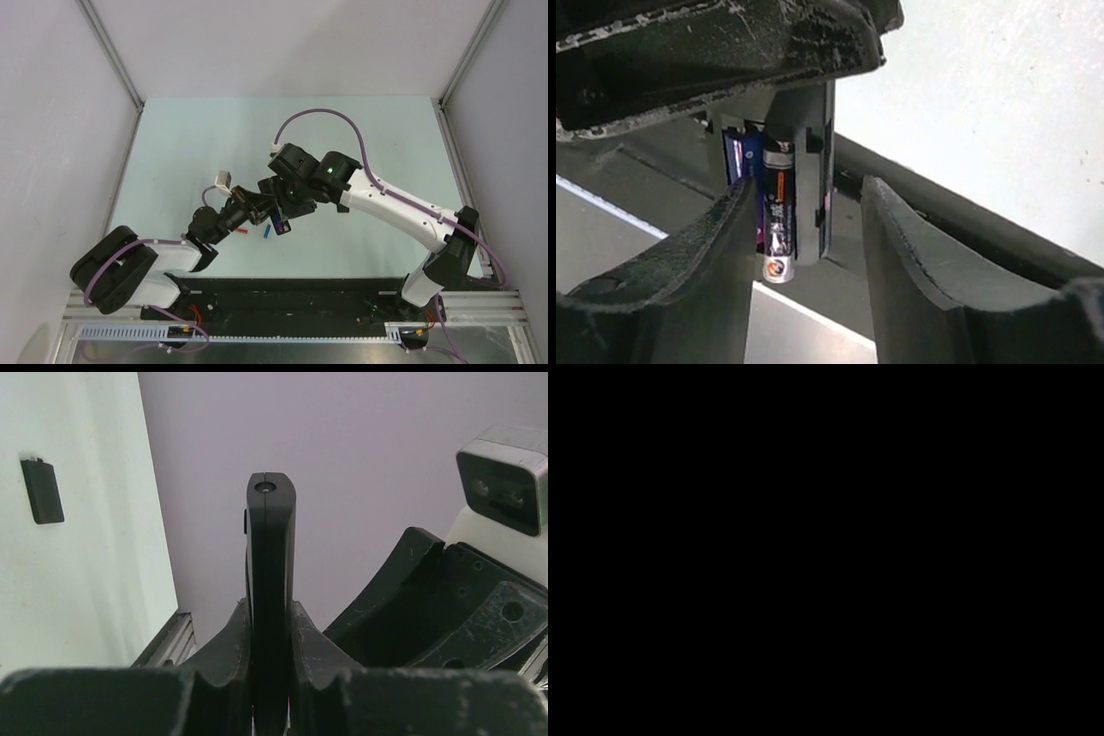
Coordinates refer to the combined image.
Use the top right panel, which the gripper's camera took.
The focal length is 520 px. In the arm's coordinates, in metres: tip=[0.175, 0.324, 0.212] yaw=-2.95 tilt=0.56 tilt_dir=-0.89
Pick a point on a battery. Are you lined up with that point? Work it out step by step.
Battery: pixel (776, 204)
Going straight down, the gripper lands at: (811, 184)
Offset right in the picture: about -0.010 m
Offset up in the picture: about -0.007 m
Picture right, in the arm's axes = (cos(yaw), sin(yaw)) = (cos(-2.95), sin(-2.95)) = (-0.982, -0.190)
Picture up, in the arm's axes = (-sin(yaw), cos(yaw)) = (0.190, -0.982)
Move = offset right * picture right + offset up * picture up = -0.010 * (-0.982, -0.190) + (-0.007) * (0.190, -0.982) = (0.008, 0.009) m
New position = tip + move = (0.175, 0.324) + (0.008, 0.009) = (0.183, 0.333) m
Length of the move = sqrt(0.008^2 + 0.009^2) = 0.012 m
Lined up (within 0.02 m)? 0.012 < 0.02, so yes
